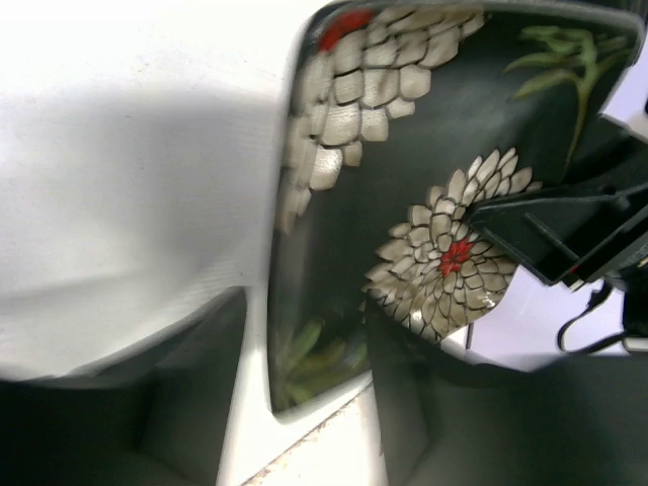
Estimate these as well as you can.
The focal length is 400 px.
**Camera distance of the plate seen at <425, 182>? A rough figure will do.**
189 mm

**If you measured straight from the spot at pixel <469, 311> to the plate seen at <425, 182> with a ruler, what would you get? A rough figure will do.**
119 mm

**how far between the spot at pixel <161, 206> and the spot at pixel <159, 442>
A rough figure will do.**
178 mm

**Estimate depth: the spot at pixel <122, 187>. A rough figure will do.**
205 mm

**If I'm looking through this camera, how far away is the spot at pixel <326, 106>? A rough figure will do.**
130 mm

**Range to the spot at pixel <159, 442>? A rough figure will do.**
69 mm

